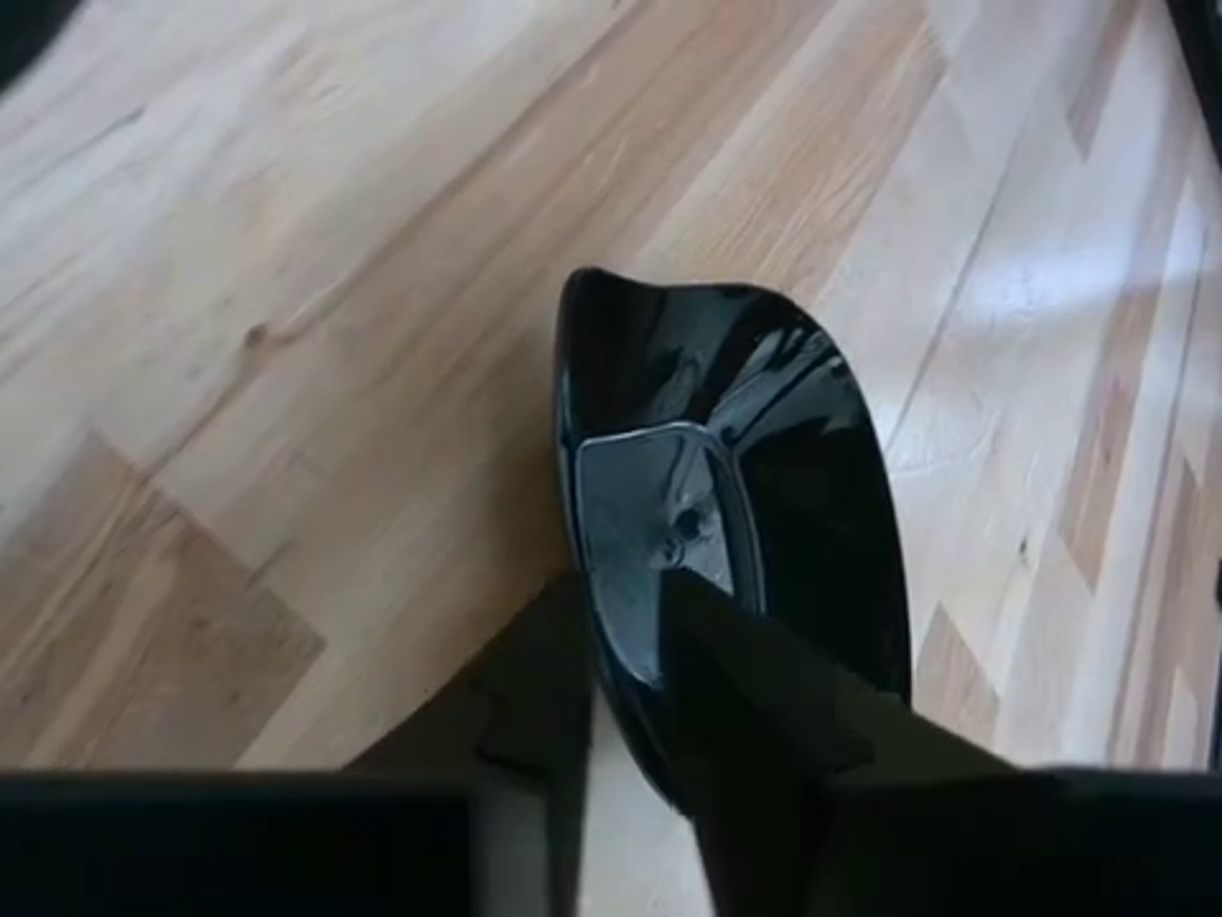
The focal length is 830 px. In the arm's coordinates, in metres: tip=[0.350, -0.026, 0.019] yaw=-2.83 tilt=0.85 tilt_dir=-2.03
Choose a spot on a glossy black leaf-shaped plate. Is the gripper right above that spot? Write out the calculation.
Glossy black leaf-shaped plate: pixel (716, 441)
Spot straight below the gripper: (506, 617)
Gap right in the image ≈ 0.034 m
Gap up in the image ≈ 0.031 m
Image right, in the arm's axes = (cos(yaw), sin(yaw)) = (cos(-2.83), sin(-2.83)) = (-0.952, -0.307)
Image up, in the arm's axes = (-sin(yaw), cos(yaw)) = (0.307, -0.952)
Move = gap right × image right + gap up × image up = 0.034 × (-0.952, -0.307) + 0.031 × (0.307, -0.952) = (-0.023, -0.040) m
New position = tip + move = (0.350, -0.026) + (-0.023, -0.040) = (0.327, -0.066) m
Length of the move = √((-0.023)² + (-0.040)²) = 0.046 m
Lined up (within 0.02 m)? 0.046 ≥ 0.02, so no
